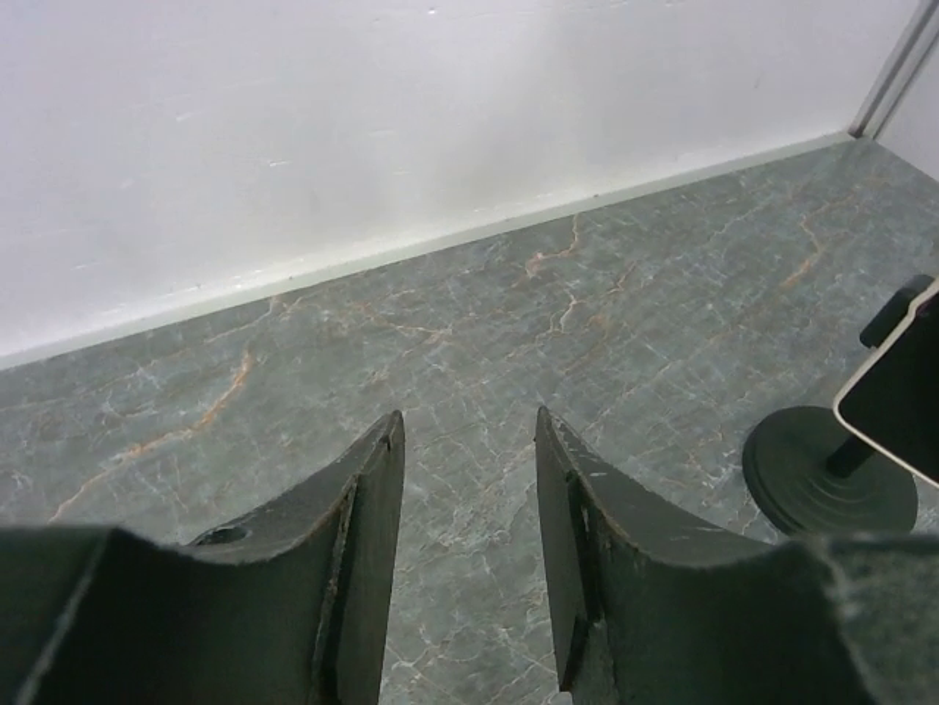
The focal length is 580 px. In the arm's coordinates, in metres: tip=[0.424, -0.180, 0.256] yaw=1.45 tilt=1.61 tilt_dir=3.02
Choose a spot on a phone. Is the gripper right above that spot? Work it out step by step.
Phone: pixel (898, 397)
Going straight down, the gripper lands at: (473, 667)
Offset right in the image ≈ 0.207 m
Offset up in the image ≈ 0.086 m
Image right, in the arm's axes = (cos(yaw), sin(yaw)) = (cos(1.45), sin(1.45)) = (0.121, 0.993)
Image up, in the arm's axes = (-sin(yaw), cos(yaw)) = (-0.993, 0.121)
Move = offset right × image right + offset up × image up = 0.207 × (0.121, 0.993) + 0.086 × (-0.993, 0.121) = (-0.060, 0.216) m
Target = tip + move = (0.424, -0.180) + (-0.060, 0.216) = (0.364, 0.036) m
Distance to move = √((-0.060)² + 0.216²) = 0.224 m
Lined up (within 0.02 m)? 0.224 ≥ 0.02, so no
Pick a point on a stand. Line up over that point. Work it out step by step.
Stand: pixel (829, 478)
Going straight down, the gripper lands at: (473, 667)
Offset right in the image ≈ 0.245 m
Offset up in the image ≈ 0.114 m
Image right, in the arm's axes = (cos(yaw), sin(yaw)) = (cos(1.45), sin(1.45)) = (0.121, 0.993)
Image up, in the arm's axes = (-sin(yaw), cos(yaw)) = (-0.993, 0.121)
Move = offset right × image right + offset up × image up = 0.245 × (0.121, 0.993) + 0.114 × (-0.993, 0.121) = (-0.084, 0.257) m
Target = tip + move = (0.424, -0.180) + (-0.084, 0.257) = (0.340, 0.077) m
Distance to move = √((-0.084)² + 0.257²) = 0.270 m
Already lined up (within 0.02 m)? 0.270 ≥ 0.02, so no
